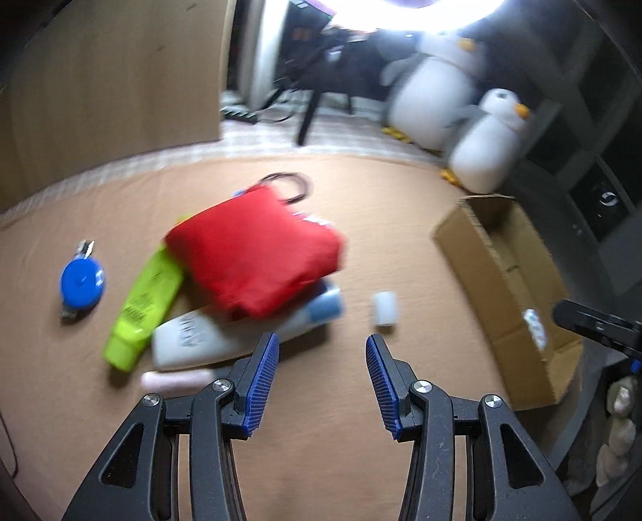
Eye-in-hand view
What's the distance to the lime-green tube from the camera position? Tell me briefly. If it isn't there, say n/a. About 6.0 inches from the camera.
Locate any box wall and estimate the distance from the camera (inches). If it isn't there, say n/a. (481,276), 8.7 inches
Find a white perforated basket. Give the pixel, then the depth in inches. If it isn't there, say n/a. n/a
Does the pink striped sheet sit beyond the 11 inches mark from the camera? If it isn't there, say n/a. n/a
